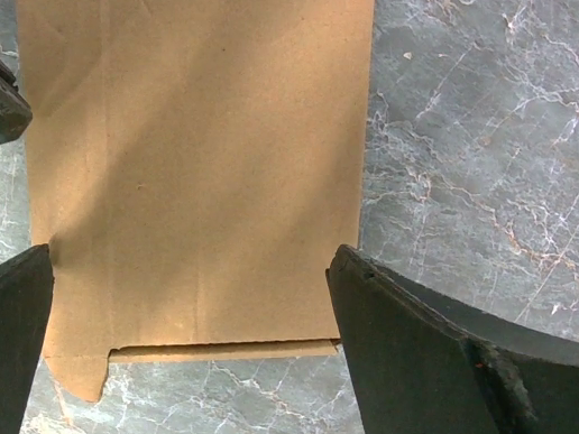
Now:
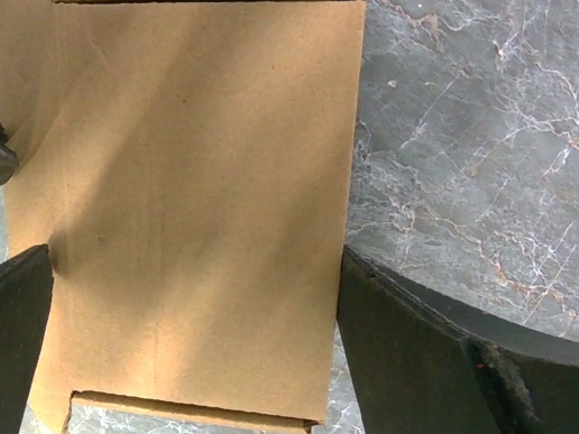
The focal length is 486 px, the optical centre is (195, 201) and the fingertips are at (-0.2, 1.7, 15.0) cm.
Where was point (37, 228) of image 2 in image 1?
[67, 190]
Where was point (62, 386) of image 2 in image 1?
[98, 347]
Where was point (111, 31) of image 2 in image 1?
out of view
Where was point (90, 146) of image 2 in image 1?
[131, 95]
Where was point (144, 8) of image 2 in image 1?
out of view
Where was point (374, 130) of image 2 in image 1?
[390, 101]
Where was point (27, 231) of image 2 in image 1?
[57, 195]
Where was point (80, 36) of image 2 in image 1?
out of view
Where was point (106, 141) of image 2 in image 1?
[147, 90]
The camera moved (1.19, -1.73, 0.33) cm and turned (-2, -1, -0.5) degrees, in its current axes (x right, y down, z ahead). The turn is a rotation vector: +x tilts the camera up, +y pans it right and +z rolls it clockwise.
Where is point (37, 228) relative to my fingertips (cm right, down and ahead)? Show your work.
Same point in image 1: (67, 190)
Lens distortion: small
Without the rotation = (67, 190) rotated by (2, 1, 0.5) degrees = (76, 172)
Parallax in y = 172 - 228 = -56 px
Pixels from centre = 172 - 201 = -29 px
Depth = (focal length * move down - pixels from centre * move ahead) / parallax = (486 * (-1.73) - (-29) * 0.33) / (-56) = (-840.78 - (-9.57)) / (-56) = -831.21 / (-56) = 14.8 cm
Right of the camera = (x - centre x) * depth / focal length = (37 - 195) * 14.8 / 486 = -4.8 cm
Down from the camera = (y - centre y) * depth / focal length = (228 - 201) * 14.8 / 486 = 0.8 cm
From the fingertips = (right, down, depth) - fingertips = (-4.8, 0.8, 14.8) - (-0.2, 1.7, 15.0) = (-4.6, -0.9, -0.2) cm
Between the fingers? maybe
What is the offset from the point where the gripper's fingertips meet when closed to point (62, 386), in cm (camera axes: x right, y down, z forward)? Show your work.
Same point in image 1: (98, 347)
Lens distortion: small
Without the rotation = (98, 347) rotated by (2, 1, 0.5) degrees = (107, 327)
Parallax in y = 327 - 386 = -59 px
Pixels from centre = 327 - 201 = 126 px
Depth = (focal length * move down - pixels from centre * move ahead) / parallax = (486 * (-1.73) - 126 * 0.33) / (-59) = (-840.78 - 41.58) / (-59) = -882.36 / (-59) = 15.0 cm
Right of the camera = (x - centre x) * depth / focal length = (62 - 195) * 15.0 / 486 = -4.1 cm
Down from the camera = (y - centre y) * depth / focal length = (386 - 201) * 15.0 / 486 = 5.7 cm
From the fingertips = (right, down, depth) - fingertips = (-4.1, 5.7, 15.0) - (-0.2, 1.7, 15.0) = (-3.9, 4.0, 0.0) cm
Between the fingers? no
